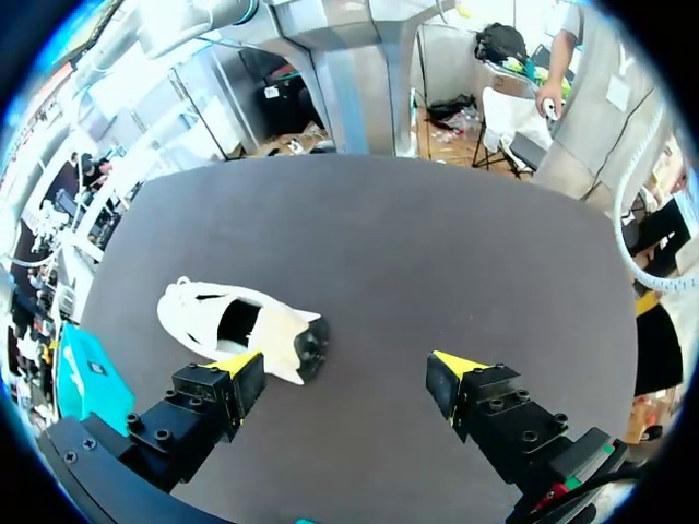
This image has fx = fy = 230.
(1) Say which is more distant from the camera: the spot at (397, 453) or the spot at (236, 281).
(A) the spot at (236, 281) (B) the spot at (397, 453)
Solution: (A) the spot at (236, 281)
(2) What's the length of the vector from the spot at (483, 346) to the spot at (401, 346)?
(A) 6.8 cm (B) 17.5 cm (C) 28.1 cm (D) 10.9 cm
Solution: (D) 10.9 cm
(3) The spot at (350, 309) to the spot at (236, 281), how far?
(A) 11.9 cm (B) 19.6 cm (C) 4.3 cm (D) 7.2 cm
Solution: (B) 19.6 cm
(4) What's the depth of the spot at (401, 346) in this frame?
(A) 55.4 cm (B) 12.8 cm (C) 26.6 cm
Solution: (C) 26.6 cm
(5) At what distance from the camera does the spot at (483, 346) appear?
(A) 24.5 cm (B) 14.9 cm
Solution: (A) 24.5 cm
